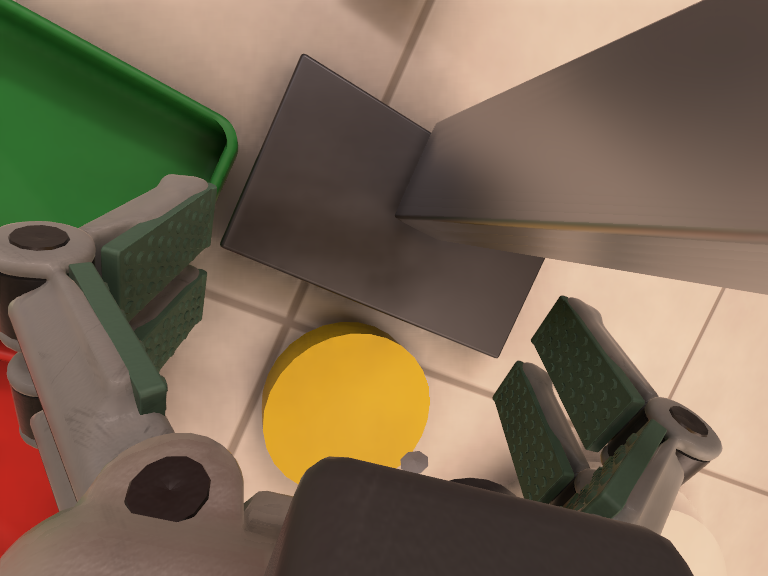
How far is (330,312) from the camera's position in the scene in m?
0.214

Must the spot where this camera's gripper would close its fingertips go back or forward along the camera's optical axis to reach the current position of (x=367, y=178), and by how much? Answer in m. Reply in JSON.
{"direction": "forward", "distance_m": 0.049}

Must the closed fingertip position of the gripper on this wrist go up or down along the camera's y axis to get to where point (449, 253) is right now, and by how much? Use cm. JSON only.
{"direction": "up", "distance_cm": 2.4}

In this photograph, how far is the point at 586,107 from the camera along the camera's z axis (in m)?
0.096

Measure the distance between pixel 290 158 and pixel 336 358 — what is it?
0.096 meters

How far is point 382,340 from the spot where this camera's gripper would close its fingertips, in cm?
7.0

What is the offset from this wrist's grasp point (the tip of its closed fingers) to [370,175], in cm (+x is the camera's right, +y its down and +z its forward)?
(-0.3, -5.9, 4.9)

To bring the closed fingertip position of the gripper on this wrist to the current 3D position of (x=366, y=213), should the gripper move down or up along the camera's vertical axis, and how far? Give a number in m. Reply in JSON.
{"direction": "up", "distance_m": 0.041}

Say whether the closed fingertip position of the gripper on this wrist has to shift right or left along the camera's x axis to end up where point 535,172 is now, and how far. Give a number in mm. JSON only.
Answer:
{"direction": "right", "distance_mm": 43}

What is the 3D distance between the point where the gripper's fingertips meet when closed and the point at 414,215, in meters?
0.051

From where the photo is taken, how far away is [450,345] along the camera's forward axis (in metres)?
0.242

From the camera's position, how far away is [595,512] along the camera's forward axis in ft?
0.220

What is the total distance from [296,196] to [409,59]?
0.095 meters

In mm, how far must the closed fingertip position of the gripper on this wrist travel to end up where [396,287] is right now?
65

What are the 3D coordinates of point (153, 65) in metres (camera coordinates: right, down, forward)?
(-0.098, -0.095, 0.169)

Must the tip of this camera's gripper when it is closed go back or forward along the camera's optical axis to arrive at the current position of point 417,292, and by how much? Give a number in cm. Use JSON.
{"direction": "forward", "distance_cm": 6.8}

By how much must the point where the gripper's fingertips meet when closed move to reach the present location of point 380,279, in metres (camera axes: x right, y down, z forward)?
(0.001, -0.011, 0.060)

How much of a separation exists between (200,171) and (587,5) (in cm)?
23.3

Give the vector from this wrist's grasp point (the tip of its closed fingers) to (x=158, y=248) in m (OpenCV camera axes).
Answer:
(-0.049, -0.015, -0.044)

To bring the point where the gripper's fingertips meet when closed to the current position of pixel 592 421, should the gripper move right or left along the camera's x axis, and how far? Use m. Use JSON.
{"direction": "right", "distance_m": 0.056}
